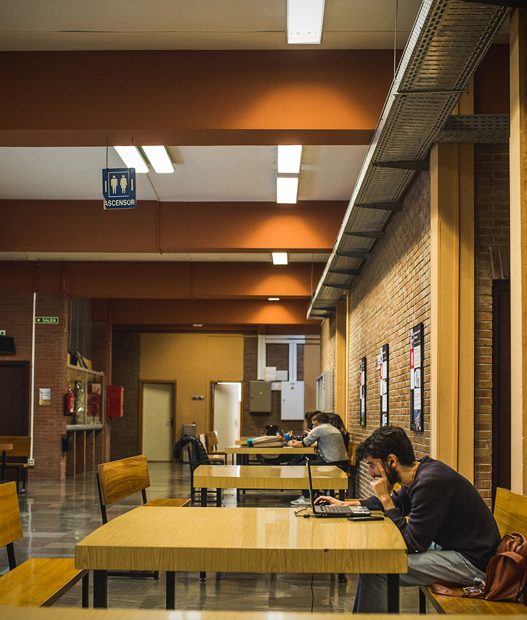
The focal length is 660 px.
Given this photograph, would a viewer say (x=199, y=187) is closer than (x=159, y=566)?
No

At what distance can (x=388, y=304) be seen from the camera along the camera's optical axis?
22.1 feet

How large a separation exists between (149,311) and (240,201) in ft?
23.9

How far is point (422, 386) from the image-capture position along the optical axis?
5055mm

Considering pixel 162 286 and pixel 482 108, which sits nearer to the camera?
pixel 482 108

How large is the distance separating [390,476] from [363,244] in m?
4.60

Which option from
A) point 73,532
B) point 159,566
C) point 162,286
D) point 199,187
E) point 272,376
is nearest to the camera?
point 159,566

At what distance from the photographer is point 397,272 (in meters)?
6.26

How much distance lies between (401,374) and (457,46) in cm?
330

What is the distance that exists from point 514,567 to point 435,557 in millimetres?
403

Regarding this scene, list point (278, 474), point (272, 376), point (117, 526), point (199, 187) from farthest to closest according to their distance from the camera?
1. point (272, 376)
2. point (199, 187)
3. point (278, 474)
4. point (117, 526)

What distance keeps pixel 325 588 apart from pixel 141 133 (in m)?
3.61

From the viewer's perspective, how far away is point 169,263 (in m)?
12.0

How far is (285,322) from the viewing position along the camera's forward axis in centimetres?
1473

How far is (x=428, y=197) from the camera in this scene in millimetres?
5004

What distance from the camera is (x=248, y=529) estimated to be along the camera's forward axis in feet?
8.01

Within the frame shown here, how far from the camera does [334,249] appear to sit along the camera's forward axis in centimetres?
773

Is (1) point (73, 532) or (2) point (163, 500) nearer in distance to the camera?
(2) point (163, 500)

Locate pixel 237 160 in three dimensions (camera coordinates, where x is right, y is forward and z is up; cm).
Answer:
(-28, 712, 161)

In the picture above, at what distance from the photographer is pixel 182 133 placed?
16.6 feet

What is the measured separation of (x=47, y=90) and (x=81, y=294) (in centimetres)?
764

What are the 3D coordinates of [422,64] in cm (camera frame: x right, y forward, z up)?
(85, 352, 131)

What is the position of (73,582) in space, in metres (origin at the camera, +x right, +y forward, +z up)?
(-0.87, 3.04, -1.25)
